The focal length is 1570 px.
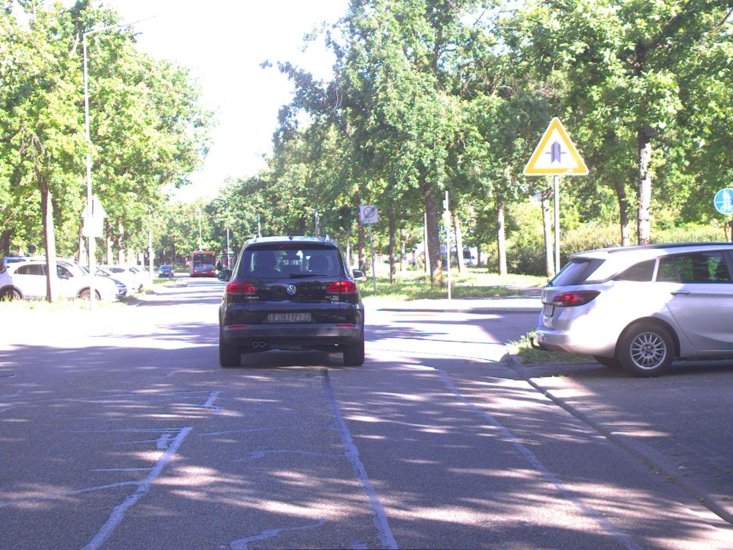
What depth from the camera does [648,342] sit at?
57.9 feet

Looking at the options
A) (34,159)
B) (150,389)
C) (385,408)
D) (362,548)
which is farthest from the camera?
(34,159)

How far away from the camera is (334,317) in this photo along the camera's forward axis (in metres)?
18.8

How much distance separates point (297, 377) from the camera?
60.2 feet

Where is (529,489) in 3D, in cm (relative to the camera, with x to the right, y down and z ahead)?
(104, 136, 1003)

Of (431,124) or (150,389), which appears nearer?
(150,389)

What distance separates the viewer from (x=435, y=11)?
47.3m

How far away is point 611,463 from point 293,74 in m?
40.8

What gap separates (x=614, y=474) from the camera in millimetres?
10810

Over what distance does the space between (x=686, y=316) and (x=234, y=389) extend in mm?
5107

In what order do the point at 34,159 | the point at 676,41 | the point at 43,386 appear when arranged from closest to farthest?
the point at 43,386, the point at 676,41, the point at 34,159

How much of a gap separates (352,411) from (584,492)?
4.99 meters

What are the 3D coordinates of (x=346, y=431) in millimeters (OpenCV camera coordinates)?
(-171, 1314, 13246)

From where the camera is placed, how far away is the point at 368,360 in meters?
19.5

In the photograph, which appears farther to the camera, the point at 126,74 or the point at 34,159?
the point at 126,74

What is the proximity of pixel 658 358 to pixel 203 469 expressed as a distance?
8.14 m

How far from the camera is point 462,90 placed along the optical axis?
48.7 meters

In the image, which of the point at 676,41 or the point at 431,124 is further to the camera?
the point at 431,124

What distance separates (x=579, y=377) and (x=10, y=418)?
21.4 ft

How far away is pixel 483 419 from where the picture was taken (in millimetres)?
14085

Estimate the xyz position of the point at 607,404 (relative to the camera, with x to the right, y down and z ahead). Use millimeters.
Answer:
(2313, 1235, 15115)

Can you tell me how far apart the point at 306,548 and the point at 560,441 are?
4841 millimetres

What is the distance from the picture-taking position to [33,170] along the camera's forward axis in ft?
160
